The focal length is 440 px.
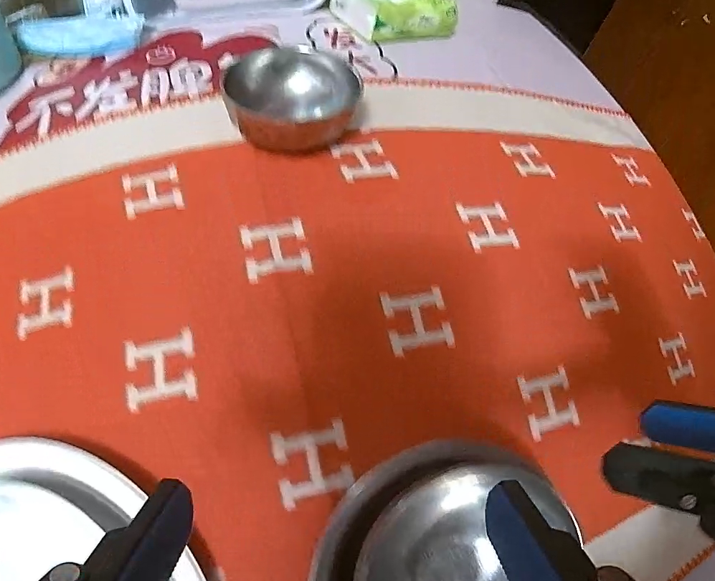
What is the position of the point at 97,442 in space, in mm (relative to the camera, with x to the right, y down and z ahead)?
(-157, 86, 221)

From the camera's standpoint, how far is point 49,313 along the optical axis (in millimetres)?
253

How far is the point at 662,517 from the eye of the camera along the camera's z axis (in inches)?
10.22

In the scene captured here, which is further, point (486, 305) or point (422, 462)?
point (486, 305)

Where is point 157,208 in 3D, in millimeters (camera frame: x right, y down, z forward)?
(-149, -67, 308)

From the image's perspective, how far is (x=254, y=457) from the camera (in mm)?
236

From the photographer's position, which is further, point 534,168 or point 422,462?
point 534,168

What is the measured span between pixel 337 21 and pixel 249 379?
0.465 metres

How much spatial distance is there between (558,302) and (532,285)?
0.026 m

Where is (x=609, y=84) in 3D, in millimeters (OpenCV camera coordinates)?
(1208, -1054, 1720)

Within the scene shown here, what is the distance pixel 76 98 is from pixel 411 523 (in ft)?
1.583

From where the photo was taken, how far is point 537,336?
1.022ft

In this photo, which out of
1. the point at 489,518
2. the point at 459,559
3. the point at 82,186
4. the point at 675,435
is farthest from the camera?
the point at 82,186

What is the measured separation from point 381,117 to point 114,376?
318 mm

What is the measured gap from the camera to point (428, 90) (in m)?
0.436

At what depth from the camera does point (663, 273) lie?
382mm

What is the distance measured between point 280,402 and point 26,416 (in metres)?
0.172

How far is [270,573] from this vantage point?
0.205 meters

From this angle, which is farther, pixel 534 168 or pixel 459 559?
pixel 534 168

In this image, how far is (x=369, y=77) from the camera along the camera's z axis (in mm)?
431

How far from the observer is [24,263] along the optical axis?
0.267m

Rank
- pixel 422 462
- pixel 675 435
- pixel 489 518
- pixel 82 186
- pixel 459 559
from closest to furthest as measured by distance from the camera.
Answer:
pixel 489 518
pixel 675 435
pixel 459 559
pixel 422 462
pixel 82 186

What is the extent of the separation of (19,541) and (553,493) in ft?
0.981
